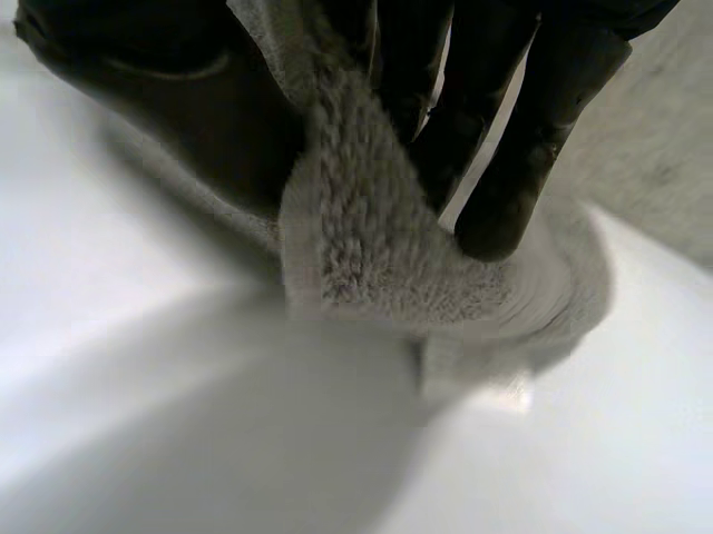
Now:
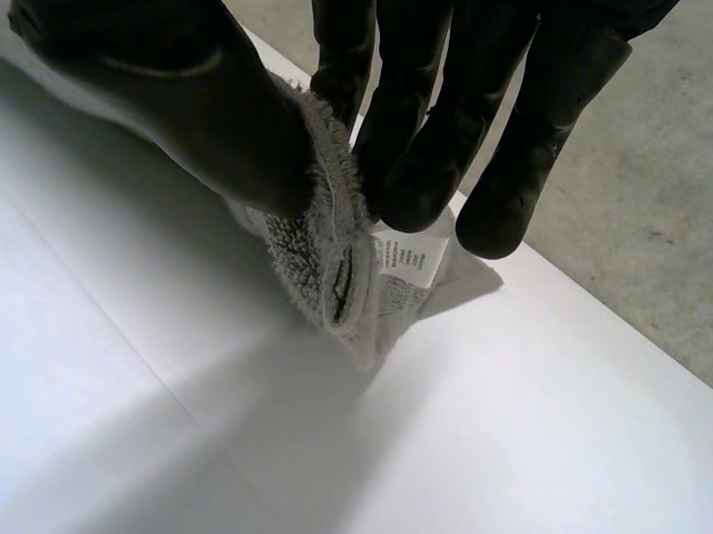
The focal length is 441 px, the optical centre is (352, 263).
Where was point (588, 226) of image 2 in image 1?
out of view
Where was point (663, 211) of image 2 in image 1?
out of view
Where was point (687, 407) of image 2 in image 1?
out of view
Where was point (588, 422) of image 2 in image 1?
out of view
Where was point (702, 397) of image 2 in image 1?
out of view
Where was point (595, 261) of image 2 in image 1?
out of view
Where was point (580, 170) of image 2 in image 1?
out of view
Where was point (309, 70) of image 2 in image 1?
hidden
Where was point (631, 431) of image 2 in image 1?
out of view
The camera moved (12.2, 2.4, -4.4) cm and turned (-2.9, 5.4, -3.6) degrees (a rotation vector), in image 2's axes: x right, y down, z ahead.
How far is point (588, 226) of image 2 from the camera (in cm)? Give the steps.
In image 1: out of view, so can't triangulate
Estimated depth ≈ 57.4 cm
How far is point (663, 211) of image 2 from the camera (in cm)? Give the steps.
In image 1: out of view, so can't triangulate
Estimated depth ≈ 52.8 cm
